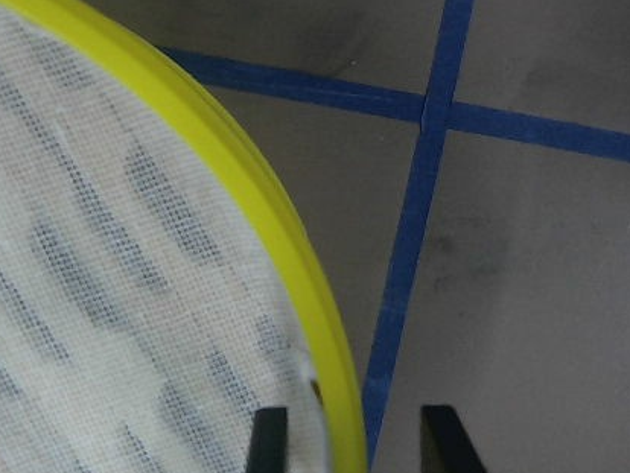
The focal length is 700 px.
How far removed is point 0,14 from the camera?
0.145m

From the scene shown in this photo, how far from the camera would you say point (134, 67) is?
116mm

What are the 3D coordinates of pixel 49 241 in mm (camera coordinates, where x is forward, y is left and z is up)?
(159, 60, -1)

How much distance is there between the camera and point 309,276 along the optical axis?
13.1 centimetres

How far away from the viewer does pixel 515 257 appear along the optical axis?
262 mm

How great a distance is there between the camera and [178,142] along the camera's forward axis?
0.152 meters

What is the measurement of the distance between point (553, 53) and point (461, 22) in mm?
35

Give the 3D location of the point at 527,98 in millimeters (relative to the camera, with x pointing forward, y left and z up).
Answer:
(249, -76, 49)

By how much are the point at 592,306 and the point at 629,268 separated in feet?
0.065

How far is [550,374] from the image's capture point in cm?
27.3

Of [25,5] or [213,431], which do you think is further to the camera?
[213,431]

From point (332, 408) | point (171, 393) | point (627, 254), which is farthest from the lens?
point (627, 254)

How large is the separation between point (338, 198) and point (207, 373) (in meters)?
0.101

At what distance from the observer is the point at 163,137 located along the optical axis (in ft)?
0.497

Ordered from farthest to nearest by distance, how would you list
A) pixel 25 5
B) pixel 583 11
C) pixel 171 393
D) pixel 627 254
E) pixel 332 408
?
pixel 627 254 → pixel 583 11 → pixel 171 393 → pixel 332 408 → pixel 25 5

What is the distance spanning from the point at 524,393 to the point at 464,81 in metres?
0.121

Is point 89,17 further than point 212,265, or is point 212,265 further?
point 212,265

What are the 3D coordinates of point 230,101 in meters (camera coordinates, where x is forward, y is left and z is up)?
(0.240, 0.029, 0.047)

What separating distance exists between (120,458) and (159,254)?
5.0cm

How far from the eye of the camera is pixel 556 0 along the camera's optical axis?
242mm

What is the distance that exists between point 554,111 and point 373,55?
69mm

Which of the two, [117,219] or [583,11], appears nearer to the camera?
[117,219]

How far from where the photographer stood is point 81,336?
0.538ft
